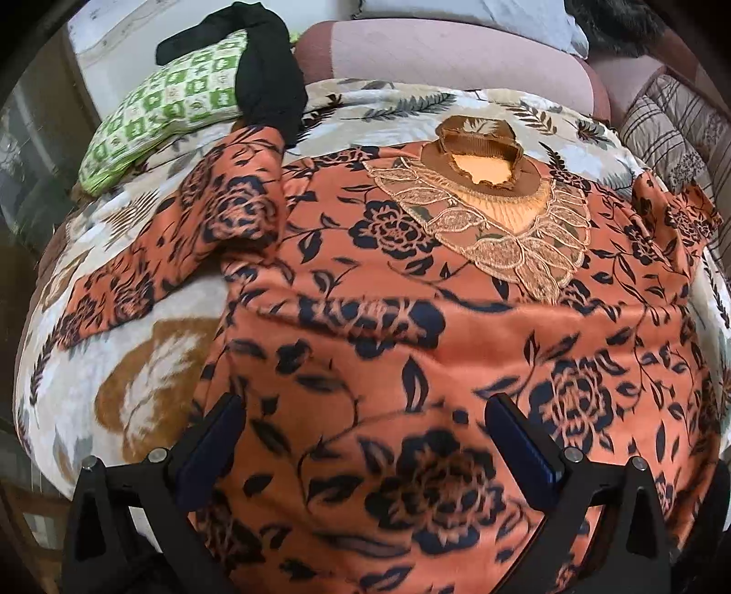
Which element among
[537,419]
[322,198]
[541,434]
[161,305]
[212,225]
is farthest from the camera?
[322,198]

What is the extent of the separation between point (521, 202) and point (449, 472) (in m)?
0.262

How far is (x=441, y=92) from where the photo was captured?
0.401 m

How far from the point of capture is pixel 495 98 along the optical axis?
392 millimetres

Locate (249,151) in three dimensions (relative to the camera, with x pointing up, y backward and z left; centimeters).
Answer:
(14.0, -19.8, 9.9)

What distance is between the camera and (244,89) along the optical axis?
32.2cm

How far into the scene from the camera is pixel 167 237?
8.47 inches

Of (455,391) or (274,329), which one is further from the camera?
(274,329)

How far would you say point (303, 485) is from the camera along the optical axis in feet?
0.411

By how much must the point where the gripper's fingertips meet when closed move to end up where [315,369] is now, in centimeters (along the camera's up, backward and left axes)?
(0.2, -3.2, 2.9)

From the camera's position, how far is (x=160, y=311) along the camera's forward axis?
0.617 ft

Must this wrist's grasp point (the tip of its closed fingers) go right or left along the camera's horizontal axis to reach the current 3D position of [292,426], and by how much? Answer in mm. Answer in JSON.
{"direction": "left", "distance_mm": 39}

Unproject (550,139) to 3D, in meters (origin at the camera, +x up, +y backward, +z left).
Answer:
(0.311, -0.342, -0.330)

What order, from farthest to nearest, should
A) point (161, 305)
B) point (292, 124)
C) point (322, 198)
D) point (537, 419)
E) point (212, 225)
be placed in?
point (292, 124) → point (322, 198) → point (161, 305) → point (212, 225) → point (537, 419)

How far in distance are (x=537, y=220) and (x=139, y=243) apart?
42.6 cm

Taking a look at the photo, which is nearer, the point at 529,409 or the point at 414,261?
the point at 529,409

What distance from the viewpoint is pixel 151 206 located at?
31.2 centimetres

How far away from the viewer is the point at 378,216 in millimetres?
235

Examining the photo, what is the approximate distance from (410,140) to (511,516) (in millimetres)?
412

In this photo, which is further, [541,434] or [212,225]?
[212,225]

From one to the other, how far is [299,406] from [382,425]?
1.84 inches

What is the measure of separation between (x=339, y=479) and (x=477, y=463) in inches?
2.87

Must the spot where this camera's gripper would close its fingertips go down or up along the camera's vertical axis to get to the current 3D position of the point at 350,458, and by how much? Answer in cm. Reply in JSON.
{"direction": "down", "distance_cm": 3.9}

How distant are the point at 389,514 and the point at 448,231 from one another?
21.1cm

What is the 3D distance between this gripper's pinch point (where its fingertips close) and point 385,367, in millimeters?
30

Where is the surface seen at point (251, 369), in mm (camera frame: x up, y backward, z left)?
(-35, -165, 72)

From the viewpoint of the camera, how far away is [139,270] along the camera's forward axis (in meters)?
0.223
